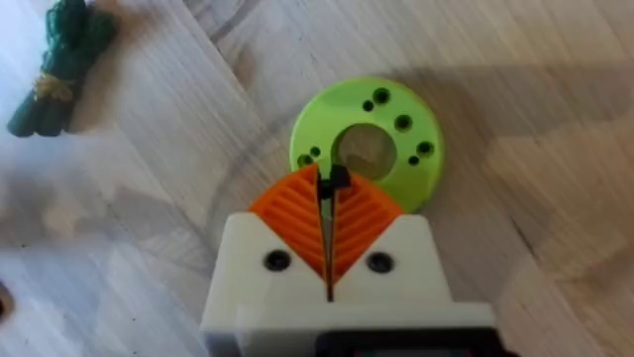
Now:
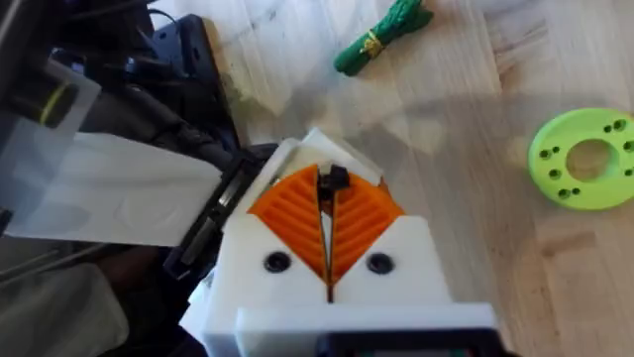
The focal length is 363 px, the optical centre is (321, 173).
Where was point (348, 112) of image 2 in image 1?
[80, 183]
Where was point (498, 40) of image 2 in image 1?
[210, 22]
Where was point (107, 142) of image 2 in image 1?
out of view
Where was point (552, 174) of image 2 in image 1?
hidden
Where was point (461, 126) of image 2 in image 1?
[216, 153]
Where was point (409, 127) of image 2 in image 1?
[158, 176]
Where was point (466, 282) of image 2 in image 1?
out of view
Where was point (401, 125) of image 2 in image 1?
[148, 177]
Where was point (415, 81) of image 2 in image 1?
[139, 114]
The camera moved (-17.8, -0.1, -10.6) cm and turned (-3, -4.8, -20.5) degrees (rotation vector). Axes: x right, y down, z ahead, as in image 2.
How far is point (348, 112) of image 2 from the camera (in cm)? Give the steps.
Match in image 1: (80, 183)
Lens distortion: small
Corrected for the turn = (80, 183) rotated by (3, 4.8, 20.5) degrees = (134, 88)
Shift in x = 134 - 348 = -214 px
Pixels from centre = 134 - 321 = -187 px
Depth = (focal length * move right - pixels from centre * move ahead) / shift = (363 * (-17.8) - (-187) * (-10.6)) / (-214) = (-6461.4 - 1982.2) / (-214) = -8443.6 / (-214) = 39.5 cm
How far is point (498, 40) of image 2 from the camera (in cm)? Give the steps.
Match in image 1: (210, 22)
Lens distortion: small
Corrected for the turn = (210, 22) rotated by (3, 4.8, 20.5) degrees = (303, -22)
Shift in x = 303 - 498 = -195 px
Pixels from centre = 303 - 321 = -18 px
Depth = (focal length * move right - pixels from centre * move ahead) / shift = (363 * (-17.8) - (-18) * (-10.6)) / (-195) = (-6461.4 - 190.8) / (-195) = -6652.2 / (-195) = 34.1 cm
